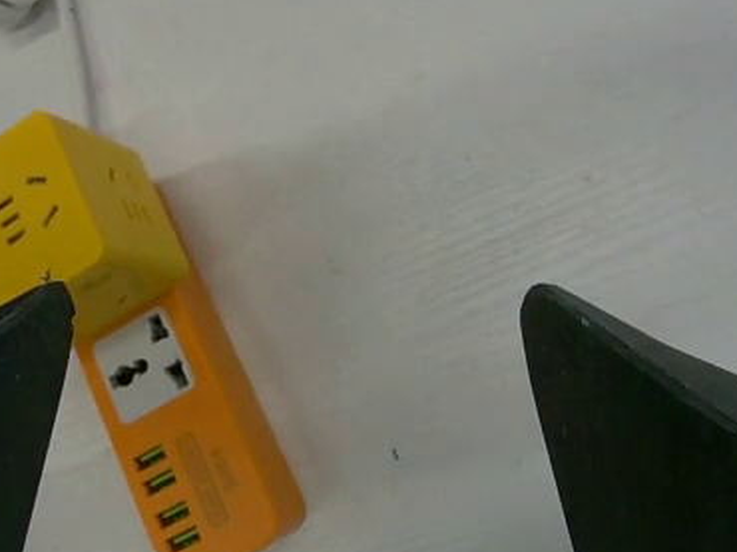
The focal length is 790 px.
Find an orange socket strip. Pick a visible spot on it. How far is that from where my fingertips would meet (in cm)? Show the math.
Where the fingertips would meet: pixel (295, 306), depth ≈ 14.9 cm
Orange socket strip: pixel (210, 477), depth ≈ 27.6 cm
Forward = object depth - fingertip depth = 27.6 - 14.9 = 12.7 cm
Right of the fingertips ≈ -3.1 cm
Down from the fingertips ≈ 7.6 cm
Total distance = √(forward² + right² + down²) = √(12.7² + (-3.1)² + 7.6²) = 15.1 cm
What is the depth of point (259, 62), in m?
0.334
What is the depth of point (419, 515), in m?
0.281
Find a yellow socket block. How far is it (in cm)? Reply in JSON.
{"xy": [54, 200], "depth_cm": 24.7}
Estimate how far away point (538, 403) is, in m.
0.142
